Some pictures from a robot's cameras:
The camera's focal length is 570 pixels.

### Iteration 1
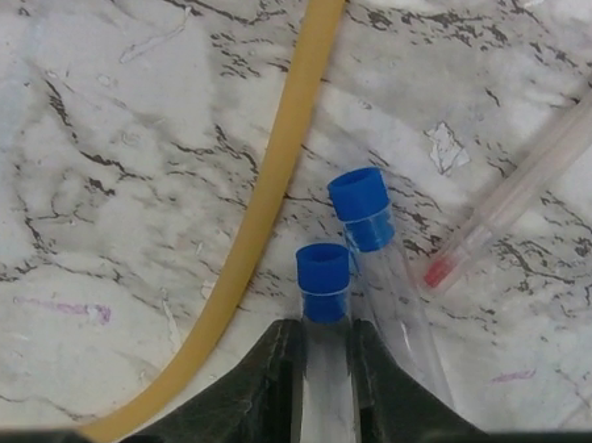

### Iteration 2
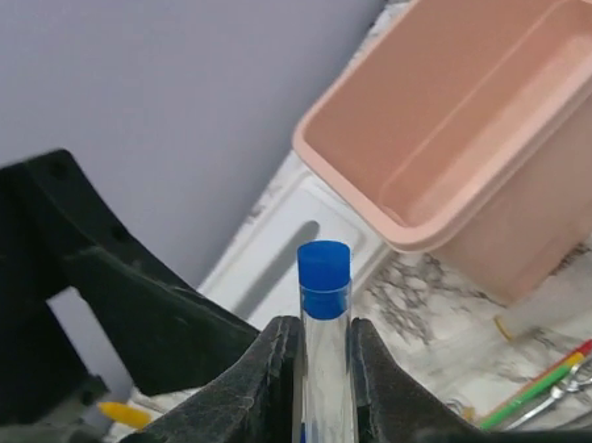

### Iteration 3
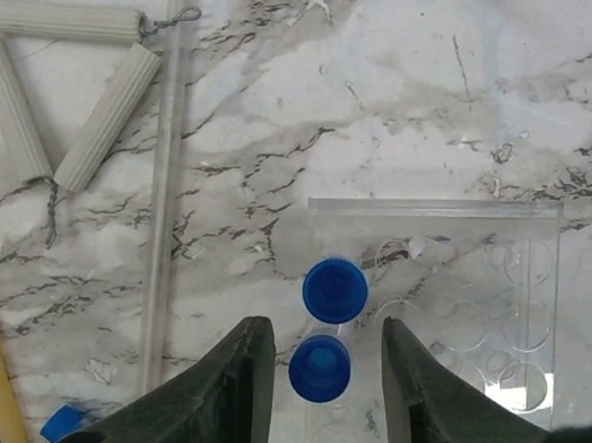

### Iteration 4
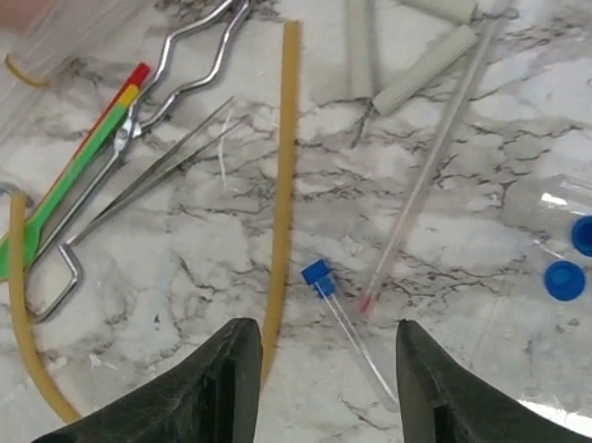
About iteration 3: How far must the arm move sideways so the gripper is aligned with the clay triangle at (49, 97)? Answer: Roughly 9.9 centimetres left for the clay triangle at (49, 97).
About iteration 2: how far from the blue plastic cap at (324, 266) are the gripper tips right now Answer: About 2.2 centimetres from the blue plastic cap at (324, 266).
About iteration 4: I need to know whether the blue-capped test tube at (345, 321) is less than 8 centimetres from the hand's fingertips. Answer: No.
